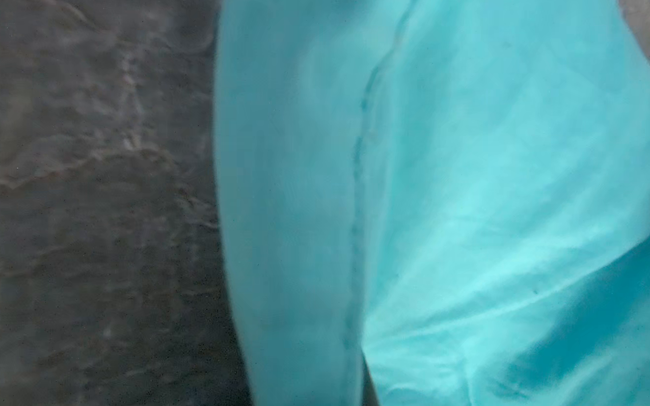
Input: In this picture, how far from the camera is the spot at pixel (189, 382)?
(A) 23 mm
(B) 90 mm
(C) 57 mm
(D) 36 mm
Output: B
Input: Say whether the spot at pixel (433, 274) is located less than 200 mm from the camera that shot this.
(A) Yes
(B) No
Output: A
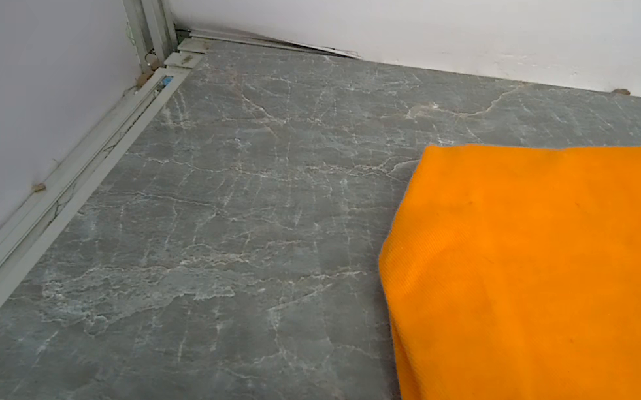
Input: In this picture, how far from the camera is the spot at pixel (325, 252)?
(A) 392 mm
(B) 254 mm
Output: B
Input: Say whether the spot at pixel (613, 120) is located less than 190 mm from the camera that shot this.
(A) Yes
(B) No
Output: B
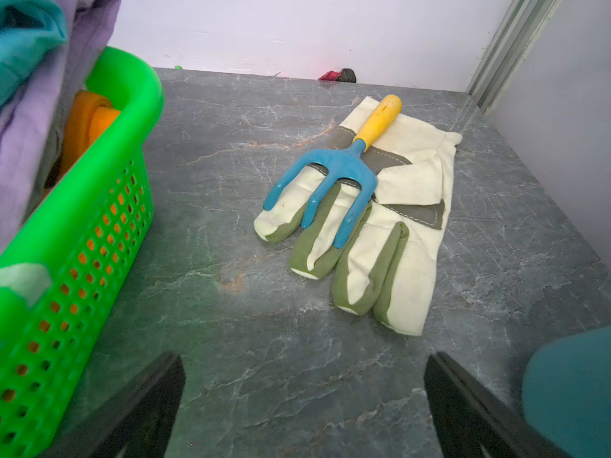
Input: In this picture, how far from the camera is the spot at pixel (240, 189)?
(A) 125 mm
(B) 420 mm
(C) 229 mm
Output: C
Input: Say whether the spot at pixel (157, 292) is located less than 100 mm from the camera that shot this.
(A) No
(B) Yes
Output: A
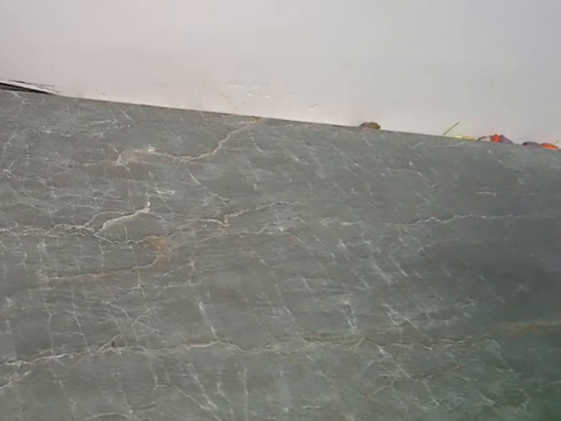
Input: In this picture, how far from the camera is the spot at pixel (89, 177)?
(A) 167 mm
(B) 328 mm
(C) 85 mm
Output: B
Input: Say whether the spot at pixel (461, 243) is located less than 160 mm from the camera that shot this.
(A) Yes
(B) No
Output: B
